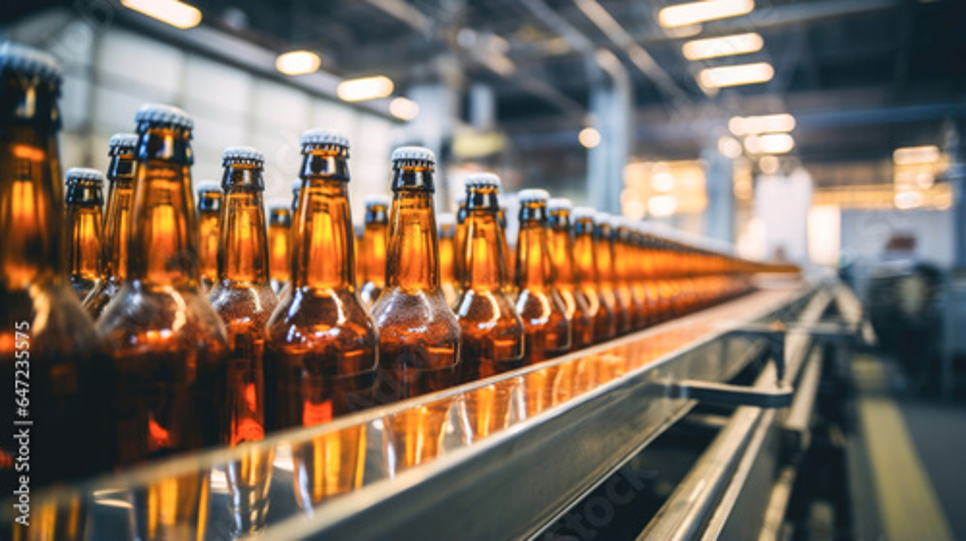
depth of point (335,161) 46.6 centimetres
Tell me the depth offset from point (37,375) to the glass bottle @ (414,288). 19.2 centimetres
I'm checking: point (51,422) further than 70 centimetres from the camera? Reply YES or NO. NO
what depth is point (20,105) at 32.9 centimetres
